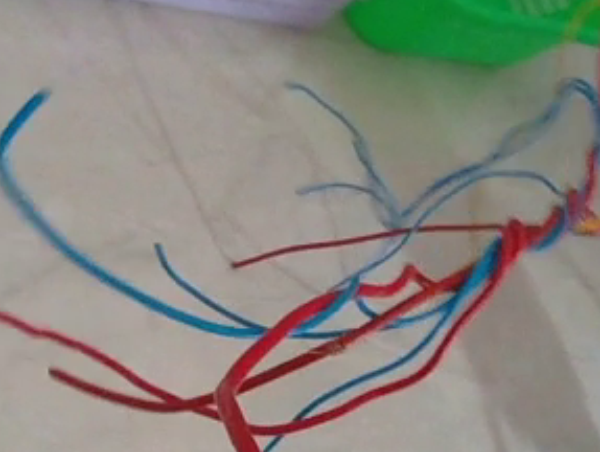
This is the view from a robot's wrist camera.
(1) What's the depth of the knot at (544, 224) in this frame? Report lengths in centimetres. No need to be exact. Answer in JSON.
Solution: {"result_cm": 65}
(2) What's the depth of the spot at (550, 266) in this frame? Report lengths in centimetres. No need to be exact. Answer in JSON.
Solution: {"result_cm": 65}
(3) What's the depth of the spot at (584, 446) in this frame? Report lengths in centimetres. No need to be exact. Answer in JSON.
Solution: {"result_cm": 59}
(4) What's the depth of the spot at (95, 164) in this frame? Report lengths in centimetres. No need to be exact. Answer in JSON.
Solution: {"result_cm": 43}
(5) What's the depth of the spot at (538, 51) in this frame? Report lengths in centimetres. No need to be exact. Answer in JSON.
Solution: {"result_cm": 65}
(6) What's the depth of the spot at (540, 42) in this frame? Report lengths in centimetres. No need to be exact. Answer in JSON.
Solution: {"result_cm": 63}
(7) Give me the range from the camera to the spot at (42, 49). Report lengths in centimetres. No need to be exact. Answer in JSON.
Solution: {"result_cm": 44}
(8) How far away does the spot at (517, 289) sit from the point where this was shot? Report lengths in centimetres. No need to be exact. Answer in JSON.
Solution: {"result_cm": 61}
